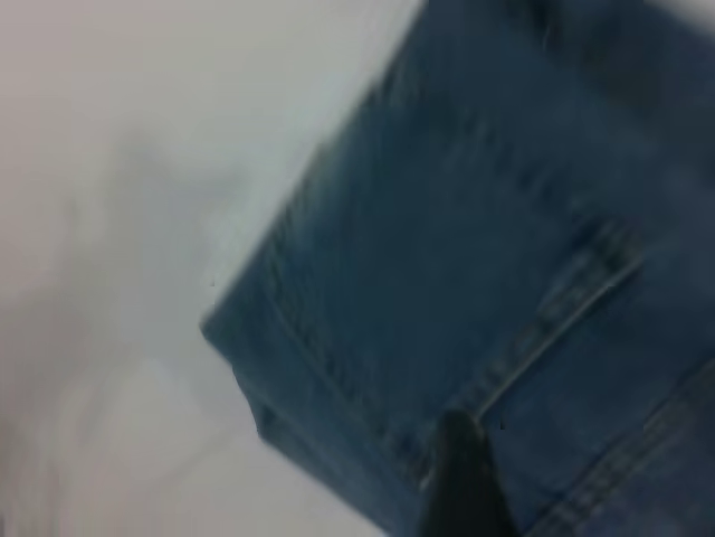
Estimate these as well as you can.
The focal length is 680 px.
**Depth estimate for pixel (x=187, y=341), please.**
~15.3 inches

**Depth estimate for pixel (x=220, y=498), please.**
~15.0 inches

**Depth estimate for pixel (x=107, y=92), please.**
~16.5 inches

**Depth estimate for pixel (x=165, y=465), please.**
~15.7 inches

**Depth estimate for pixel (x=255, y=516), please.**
~14.5 inches

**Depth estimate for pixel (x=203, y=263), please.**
~15.0 inches

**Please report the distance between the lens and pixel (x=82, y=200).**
~16.9 inches

